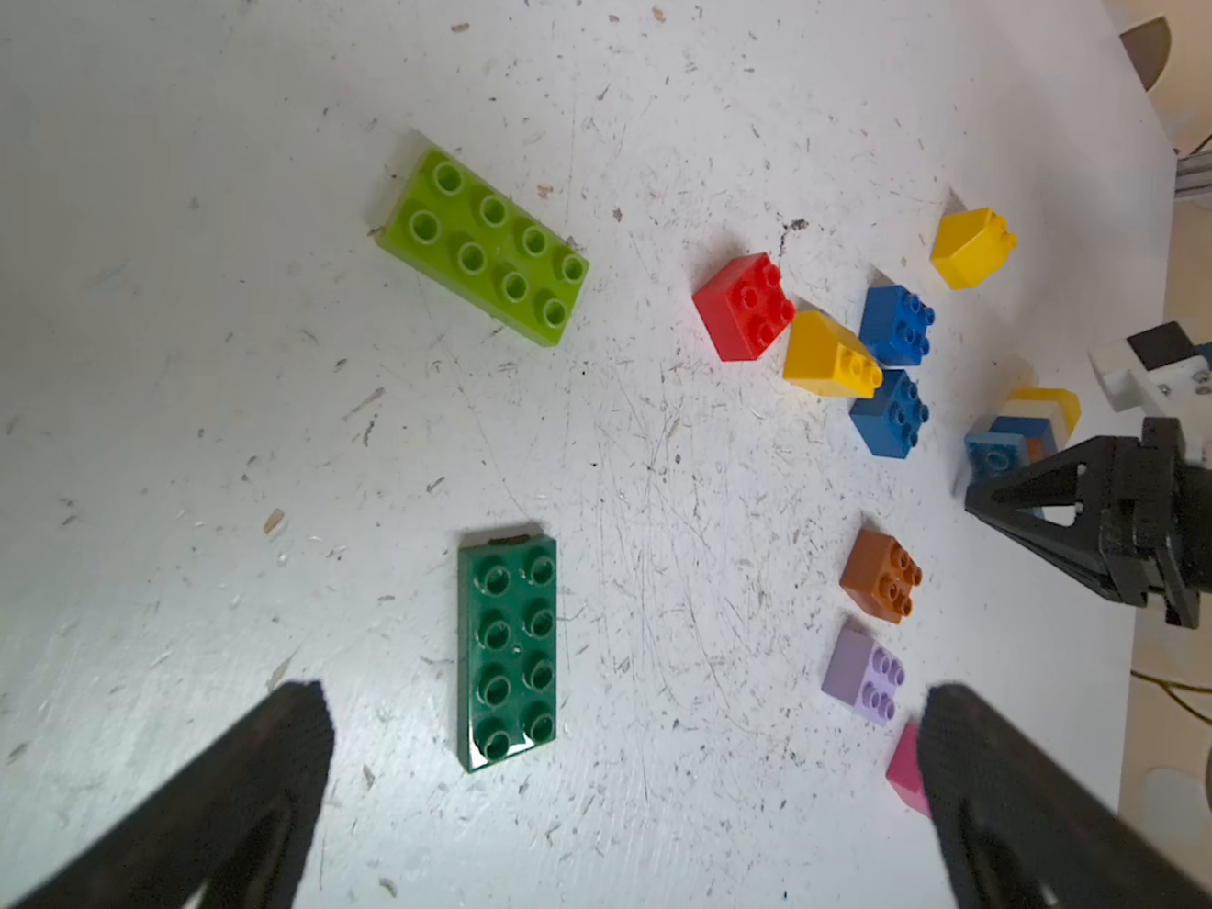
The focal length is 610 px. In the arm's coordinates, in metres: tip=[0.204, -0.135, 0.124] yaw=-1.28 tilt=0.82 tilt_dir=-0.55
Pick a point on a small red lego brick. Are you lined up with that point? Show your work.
Small red lego brick: at (741, 302)
Where the gripper would land if it went straight down: (389, 564)
Offset right in the image ≈ 0.128 m
Offset up in the image ≈ 0.082 m
Image right, in the arm's axes = (cos(yaw), sin(yaw)) = (cos(-1.28), sin(-1.28)) = (0.287, -0.958)
Image up, in the arm's axes = (-sin(yaw), cos(yaw)) = (0.958, 0.287)
Move = offset right × image right + offset up × image up = 0.128 × (0.287, -0.958) + 0.082 × (0.958, 0.287) = (0.115, -0.099) m
Target = tip + move = (0.204, -0.135) + (0.115, -0.099) = (0.319, -0.234) m
Length of the move = √(0.115² + (-0.099)²) = 0.152 m
Lined up (within 0.02 m)? 0.152 ≥ 0.02, so no
